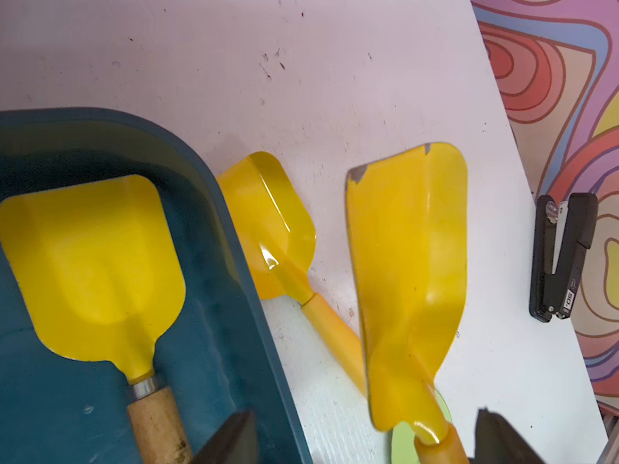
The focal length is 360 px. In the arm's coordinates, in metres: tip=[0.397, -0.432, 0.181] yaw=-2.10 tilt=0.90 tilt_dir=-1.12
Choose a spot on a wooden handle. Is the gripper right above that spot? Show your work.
Wooden handle: at (156, 424)
Where the gripper would land: (216, 371)
Offset right in the picture ≈ -0.032 m
Offset up in the picture ≈ -0.020 m
Picture right, in the arm's axes = (cos(yaw), sin(yaw)) = (cos(-2.10), sin(-2.10)) = (-0.505, -0.863)
Picture up, in the arm's axes = (-sin(yaw), cos(yaw)) = (0.863, -0.505)
Move = offset right × picture right + offset up × picture up = -0.032 × (-0.505, -0.863) + (-0.020) × (0.863, -0.505) = (-0.001, 0.038) m
New position = tip + move = (0.397, -0.432) + (-0.001, 0.038) = (0.396, -0.394) m
Distance to move = √((-0.001)² + 0.038²) = 0.038 m
Lined up (within 0.02 m)? 0.038 ≥ 0.02, so no
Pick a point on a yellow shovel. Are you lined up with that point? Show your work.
Yellow shovel: at (86, 239)
Where the gripper would land: (216, 371)
Offset right in the picture ≈ -0.074 m
Offset up in the picture ≈ 0.065 m
Picture right, in the arm's axes = (cos(yaw), sin(yaw)) = (cos(-2.10), sin(-2.10)) = (-0.505, -0.863)
Picture up, in the arm's axes = (-sin(yaw), cos(yaw)) = (0.863, -0.505)
Move = offset right × picture right + offset up × picture up = -0.074 × (-0.505, -0.863) + 0.065 × (0.863, -0.505) = (0.093, 0.031) m
New position = tip + move = (0.397, -0.432) + (0.093, 0.031) = (0.490, -0.401) m
Distance to move = √(0.093² + 0.031²) = 0.098 m
Lined up (within 0.02 m)? 0.098 ≥ 0.02, so no
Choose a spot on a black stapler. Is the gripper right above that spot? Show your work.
Black stapler: at (569, 219)
Where the gripper would land: (216, 371)
Offset right in the picture ≈ 0.388 m
Offset up in the picture ≈ 0.141 m
Picture right, in the arm's axes = (cos(yaw), sin(yaw)) = (cos(-2.10), sin(-2.10)) = (-0.505, -0.863)
Picture up, in the arm's axes = (-sin(yaw), cos(yaw)) = (0.863, -0.505)
Move = offset right × picture right + offset up × picture up = 0.388 × (-0.505, -0.863) + 0.141 × (0.863, -0.505) = (-0.074, -0.406) m
New position = tip + move = (0.397, -0.432) + (-0.074, -0.406) = (0.323, -0.838) m
Distance to move = √((-0.074)² + (-0.406)²) = 0.413 m
Lined up (within 0.02 m)? 0.413 ≥ 0.02, so no
